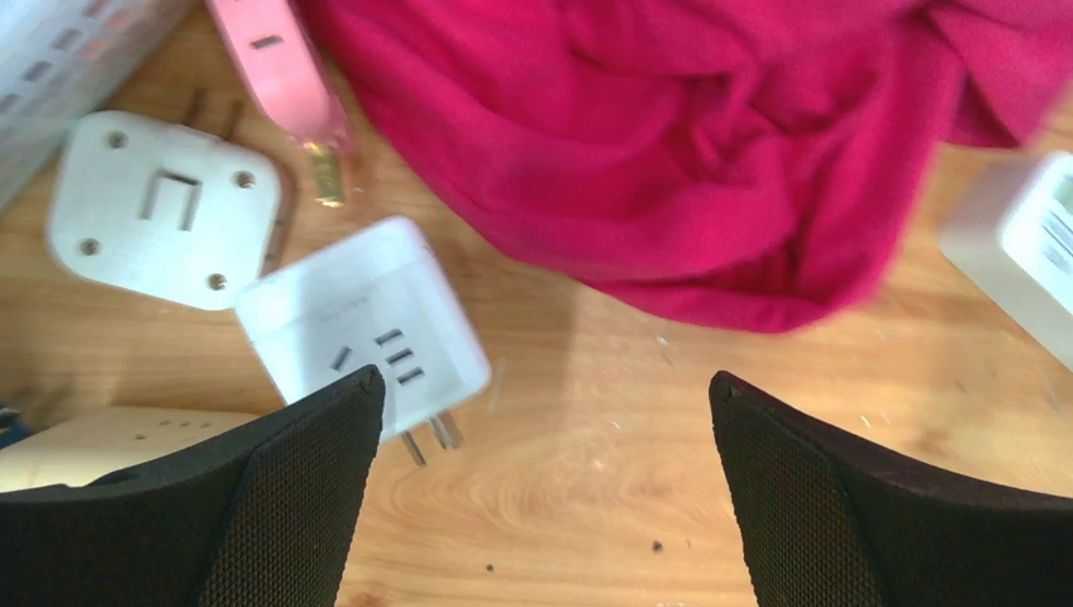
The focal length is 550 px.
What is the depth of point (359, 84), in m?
0.191
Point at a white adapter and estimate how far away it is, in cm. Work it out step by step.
Location: (166, 205)
Endpoints: (145, 294), (188, 128)
Size in the image = √((188 - 145)² + (294 - 128)²) = 171 px
Physical size ≈ 5.7 cm
Distance from the camera = focal length · physical size / size in the image = 550 · 5.7 / 171 = 18.3 cm
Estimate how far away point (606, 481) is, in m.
0.231
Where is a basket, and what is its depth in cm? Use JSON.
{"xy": [76, 43], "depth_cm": 13.4}
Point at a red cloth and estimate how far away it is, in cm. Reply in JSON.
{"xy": [676, 144], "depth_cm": 20.5}
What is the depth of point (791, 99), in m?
0.190
